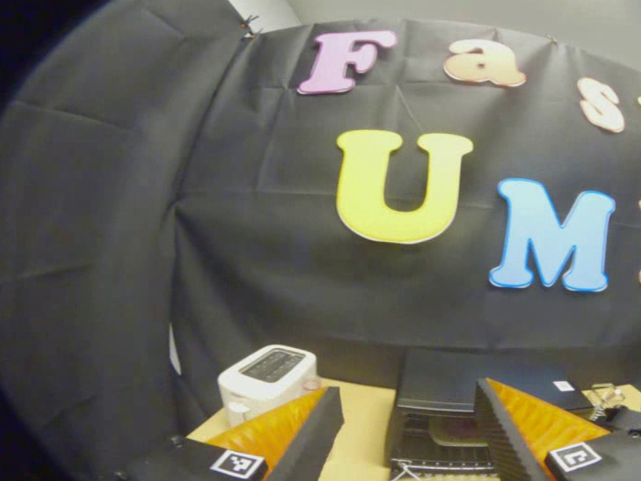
Q: Estimate the distance from the camera to the black electric oven near x=443, y=380.
(A) 11.2 in
(B) 7.6 in
(C) 5.1 in
(D) 16.7 in
A: D
Q: Depth-wise, pixel x=199, y=319 or pixel x=559, y=235: which comes first?
(A) pixel x=199, y=319
(B) pixel x=559, y=235
A: B
Q: how far away is the white toaster near x=266, y=377 from the camera in this shot
(A) 11.3 in
(B) 19.6 in
A: B
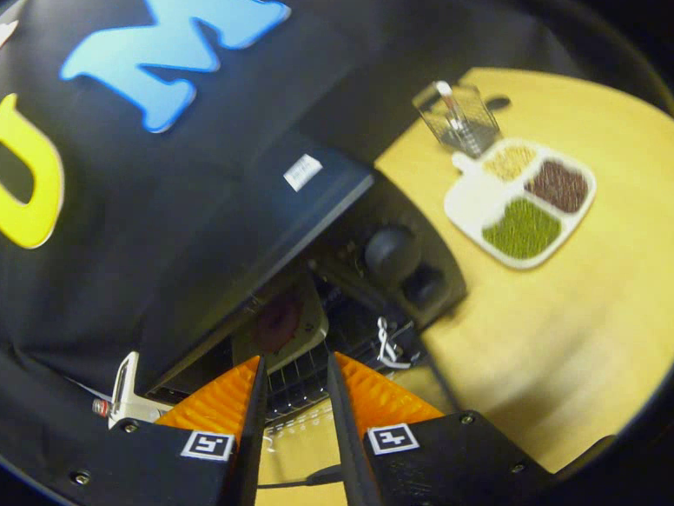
Q: Estimate the distance from the camera to the oven near x=268, y=212.
(A) 5.1 in
(B) 8.8 in
A: B
Q: Depth-wise, pixel x=357, y=110 or pixel x=425, y=118: which comes first?
(A) pixel x=425, y=118
(B) pixel x=357, y=110
A: A
Q: how far away is the white tray near x=468, y=203 from the camera in this shot
(A) 4.4 in
(B) 12.4 in
(C) 7.4 in
(D) 21.0 in
A: B
